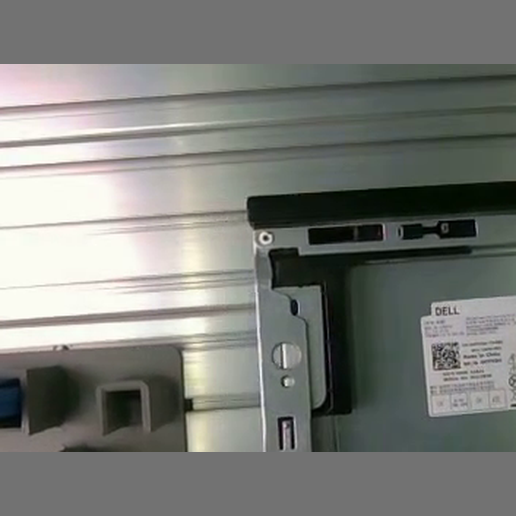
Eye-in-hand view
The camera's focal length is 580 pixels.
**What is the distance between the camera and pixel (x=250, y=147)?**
Roughly 38.9 centimetres.

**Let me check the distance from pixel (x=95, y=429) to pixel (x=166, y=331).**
Roughly 7.5 centimetres.

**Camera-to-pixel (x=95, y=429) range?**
Roughly 37.2 centimetres.

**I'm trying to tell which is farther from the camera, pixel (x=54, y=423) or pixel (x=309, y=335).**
Pixel (x=54, y=423).

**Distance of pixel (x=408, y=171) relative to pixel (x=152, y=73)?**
Roughly 18.1 centimetres.

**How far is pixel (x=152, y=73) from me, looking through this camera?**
Roughly 40.1 centimetres.

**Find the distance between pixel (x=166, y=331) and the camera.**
Roughly 38.0 centimetres.

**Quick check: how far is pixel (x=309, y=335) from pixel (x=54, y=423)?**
Roughly 22.9 centimetres.

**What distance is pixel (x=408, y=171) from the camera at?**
Roughly 37.7 centimetres.

